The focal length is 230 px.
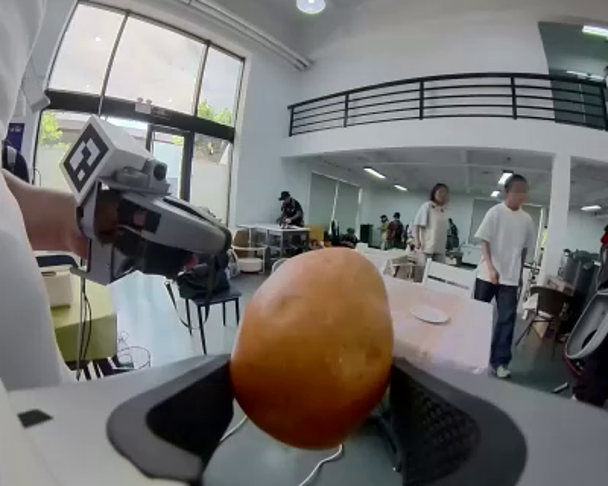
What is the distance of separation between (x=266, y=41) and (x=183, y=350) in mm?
5608

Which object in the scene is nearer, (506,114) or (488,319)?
(488,319)

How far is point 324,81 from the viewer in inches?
179.33

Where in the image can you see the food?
(310, 347)

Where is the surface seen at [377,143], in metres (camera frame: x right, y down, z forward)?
(1.303, -1.793, 3.806)

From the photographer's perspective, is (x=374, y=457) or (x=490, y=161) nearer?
(x=374, y=457)

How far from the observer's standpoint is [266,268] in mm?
4142

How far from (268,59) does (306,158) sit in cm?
259.2

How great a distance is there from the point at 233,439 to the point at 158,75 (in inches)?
200.75

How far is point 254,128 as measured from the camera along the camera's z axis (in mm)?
4655

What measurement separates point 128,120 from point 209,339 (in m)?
3.772

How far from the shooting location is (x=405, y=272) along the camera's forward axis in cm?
291.8

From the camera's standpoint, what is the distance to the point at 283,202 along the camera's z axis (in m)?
5.365

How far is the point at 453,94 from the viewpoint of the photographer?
2.942 metres

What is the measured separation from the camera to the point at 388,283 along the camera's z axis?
125.7 cm

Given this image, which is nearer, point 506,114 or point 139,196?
point 139,196

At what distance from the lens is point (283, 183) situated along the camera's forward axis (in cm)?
551.7

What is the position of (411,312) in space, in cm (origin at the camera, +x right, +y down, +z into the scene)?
(43.6, 28.2, 85.4)
